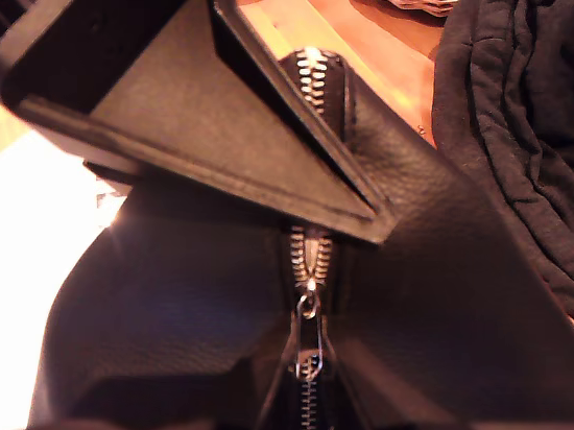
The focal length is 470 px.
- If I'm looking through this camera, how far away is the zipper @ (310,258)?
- 11.0 centimetres.
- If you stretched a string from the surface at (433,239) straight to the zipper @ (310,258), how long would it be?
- 3.0 centimetres.
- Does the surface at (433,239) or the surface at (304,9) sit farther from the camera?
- The surface at (304,9).
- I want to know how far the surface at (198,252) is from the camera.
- 11.5 centimetres.
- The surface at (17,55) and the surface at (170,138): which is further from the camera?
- The surface at (170,138).
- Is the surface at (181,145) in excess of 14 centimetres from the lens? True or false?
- False.
